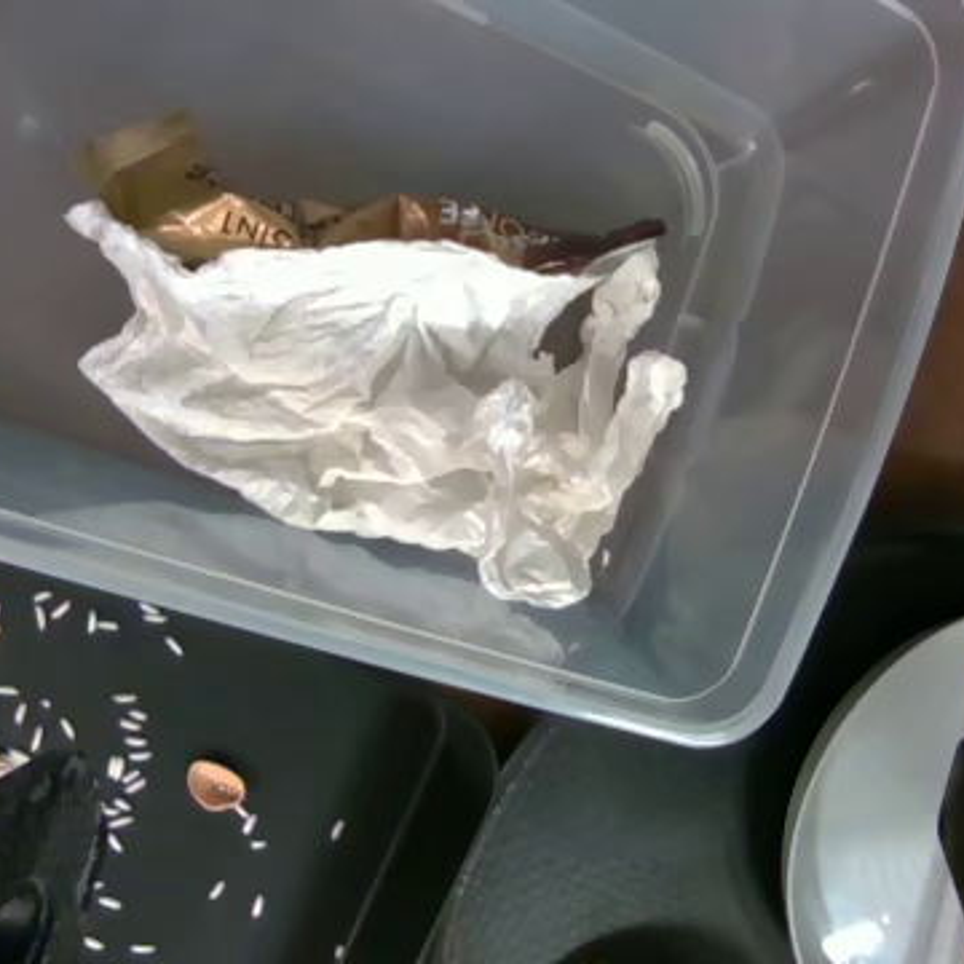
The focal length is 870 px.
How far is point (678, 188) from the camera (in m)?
0.287
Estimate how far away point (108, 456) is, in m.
0.253
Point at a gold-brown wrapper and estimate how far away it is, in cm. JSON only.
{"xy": [341, 220], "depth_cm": 23.5}
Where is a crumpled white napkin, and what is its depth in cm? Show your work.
Position in the image: (370, 403)
Opposite edges: (101, 388), (662, 429)
Apparent size = sqrt((662 - 101)**2 + (429 - 388)**2) = 562 px
True size ~ 15.9 cm
Depth = focal length * true size / apparent size = 870 * 15.9 / 562 = 24.6 cm
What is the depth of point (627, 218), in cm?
28.4
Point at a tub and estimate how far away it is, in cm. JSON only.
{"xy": [847, 403], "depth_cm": 20.2}
